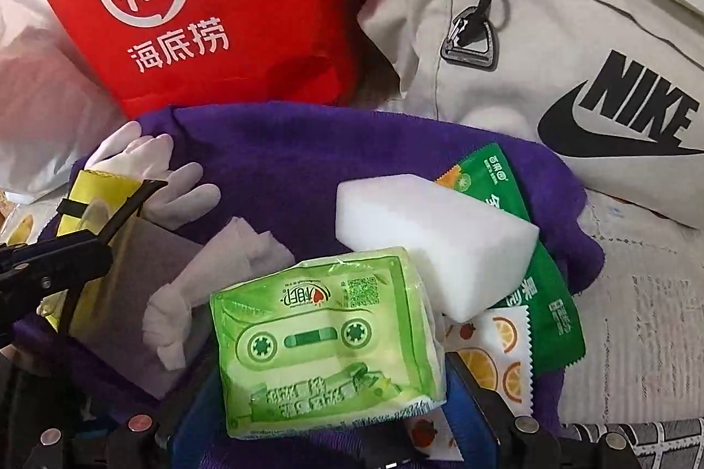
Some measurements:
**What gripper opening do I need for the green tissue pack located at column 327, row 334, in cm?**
approx. 7.1 cm

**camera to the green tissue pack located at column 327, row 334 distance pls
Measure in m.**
approx. 0.102 m

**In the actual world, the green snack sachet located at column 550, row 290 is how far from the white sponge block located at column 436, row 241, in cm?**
approx. 5.5 cm

